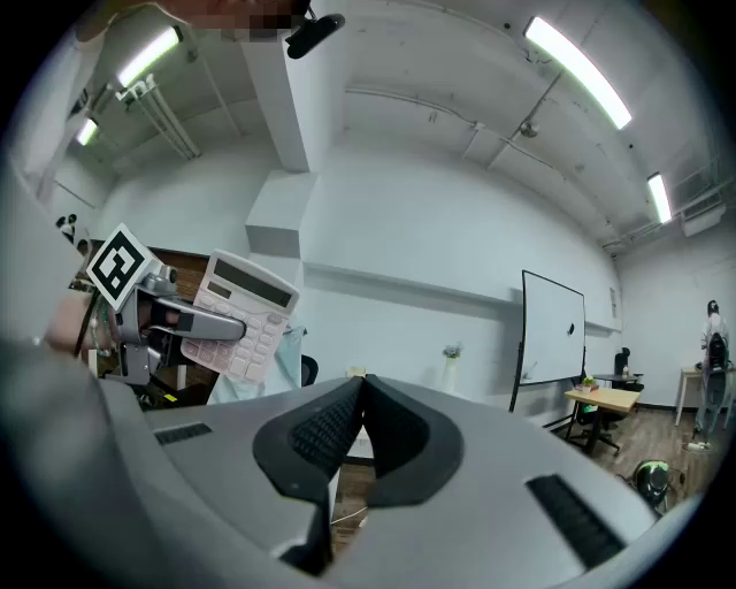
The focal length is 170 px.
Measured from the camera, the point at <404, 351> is 4.2 feet away.
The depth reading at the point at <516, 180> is 5.6 feet.
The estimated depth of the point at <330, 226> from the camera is 4.2 feet.
